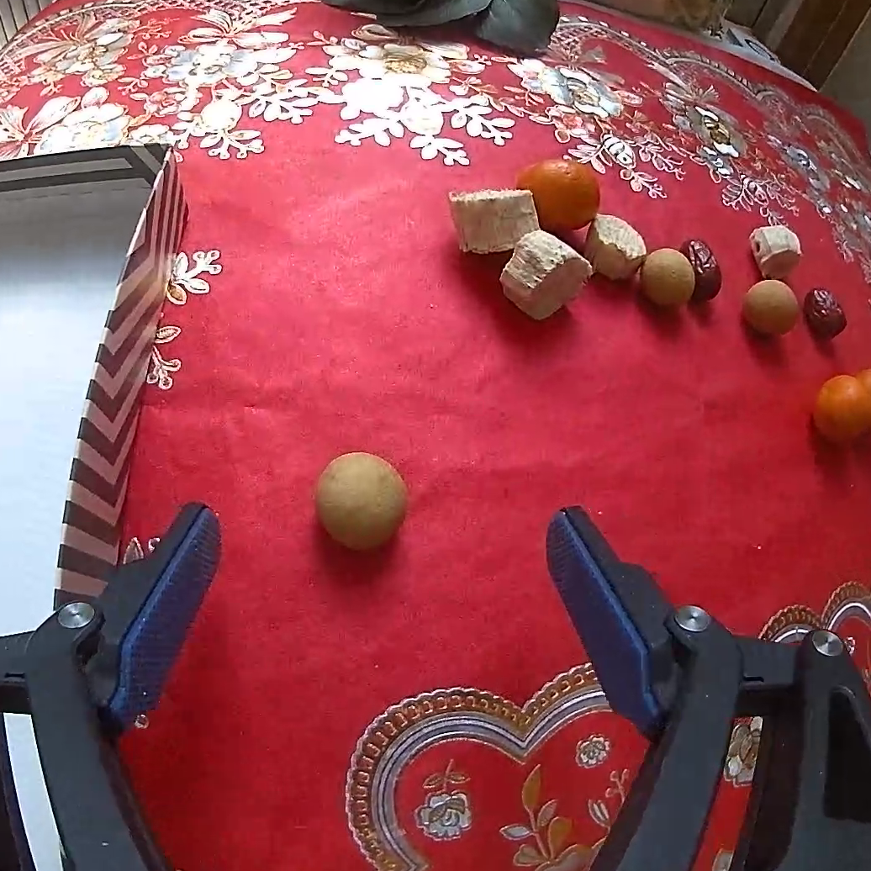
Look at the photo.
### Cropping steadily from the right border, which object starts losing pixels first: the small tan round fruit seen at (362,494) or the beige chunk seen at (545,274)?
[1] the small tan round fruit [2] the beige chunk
[2] the beige chunk

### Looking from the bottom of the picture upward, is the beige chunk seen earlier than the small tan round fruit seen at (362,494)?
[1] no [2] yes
[1] no

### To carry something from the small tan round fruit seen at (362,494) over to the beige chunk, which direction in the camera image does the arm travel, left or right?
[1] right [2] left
[1] right

